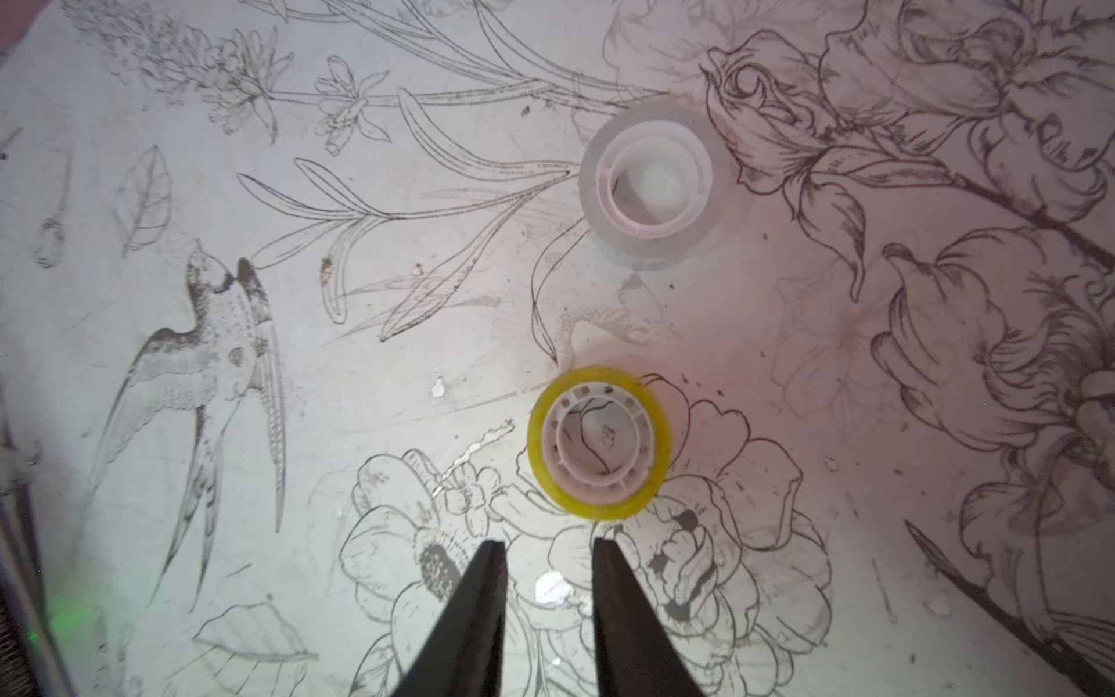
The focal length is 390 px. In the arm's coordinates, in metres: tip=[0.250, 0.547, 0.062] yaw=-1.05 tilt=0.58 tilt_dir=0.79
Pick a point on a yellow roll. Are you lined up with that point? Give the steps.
Yellow roll: pixel (597, 509)
Going straight down, the gripper lands at: (572, 507)
Gap right in the picture ≈ 0.010 m
Gap up in the picture ≈ 0.006 m
Picture right, in the arm's axes = (cos(yaw), sin(yaw)) = (cos(-1.05), sin(-1.05)) = (0.498, -0.867)
Picture up, in the arm's axes = (-sin(yaw), cos(yaw)) = (0.867, 0.498)
Move = gap right × picture right + gap up × picture up = 0.010 × (0.498, -0.867) + 0.006 × (0.867, 0.498) = (0.010, -0.006) m
Target = tip + move = (0.250, 0.547) + (0.010, -0.006) = (0.260, 0.541) m
Length of the move = √(0.010² + (-0.006)²) = 0.012 m
Lined up (within 0.02 m)? 0.012 < 0.02, so yes
